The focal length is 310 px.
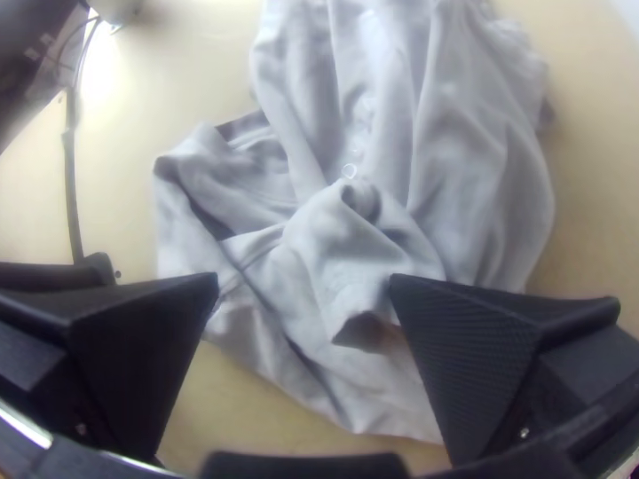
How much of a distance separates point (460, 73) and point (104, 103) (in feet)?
1.061

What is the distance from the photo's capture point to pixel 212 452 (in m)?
0.207

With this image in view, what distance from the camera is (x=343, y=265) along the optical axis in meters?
0.115

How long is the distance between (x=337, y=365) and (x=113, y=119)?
293 millimetres

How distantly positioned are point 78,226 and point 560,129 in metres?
0.456

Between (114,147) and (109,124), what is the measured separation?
3.0 cm

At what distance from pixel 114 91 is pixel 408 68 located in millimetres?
287

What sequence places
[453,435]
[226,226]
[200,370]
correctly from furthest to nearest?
[200,370] > [226,226] > [453,435]

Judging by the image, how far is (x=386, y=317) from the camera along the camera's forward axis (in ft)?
0.358

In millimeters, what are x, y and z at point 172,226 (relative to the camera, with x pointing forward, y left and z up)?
(164, 86, 6)

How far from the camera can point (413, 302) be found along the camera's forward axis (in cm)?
9.4

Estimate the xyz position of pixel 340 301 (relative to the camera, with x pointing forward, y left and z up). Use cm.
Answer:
(11.1, -0.8, -2.3)

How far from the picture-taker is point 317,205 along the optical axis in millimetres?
123

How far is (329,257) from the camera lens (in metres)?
0.117

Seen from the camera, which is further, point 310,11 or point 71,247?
point 71,247

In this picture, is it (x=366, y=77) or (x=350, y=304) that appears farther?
(x=366, y=77)

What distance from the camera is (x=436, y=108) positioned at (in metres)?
0.120

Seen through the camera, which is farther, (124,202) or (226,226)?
(124,202)

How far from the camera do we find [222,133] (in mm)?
217

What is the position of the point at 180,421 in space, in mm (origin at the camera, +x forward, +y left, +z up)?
(211, 117, -164)

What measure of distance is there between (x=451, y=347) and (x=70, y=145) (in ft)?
1.219

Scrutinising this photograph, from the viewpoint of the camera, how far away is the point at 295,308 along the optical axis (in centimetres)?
16.9

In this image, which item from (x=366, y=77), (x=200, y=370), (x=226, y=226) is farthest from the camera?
(x=200, y=370)
